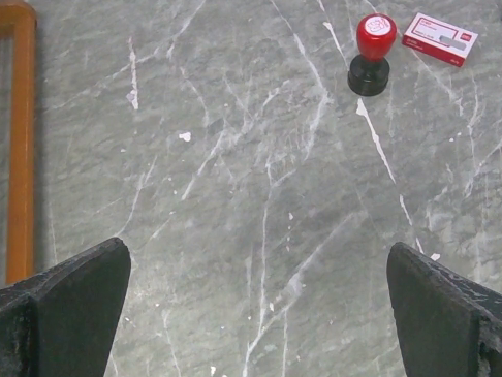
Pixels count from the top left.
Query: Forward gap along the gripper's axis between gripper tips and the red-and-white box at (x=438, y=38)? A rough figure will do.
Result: 34cm
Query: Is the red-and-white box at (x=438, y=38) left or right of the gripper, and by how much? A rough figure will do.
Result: right by 17cm
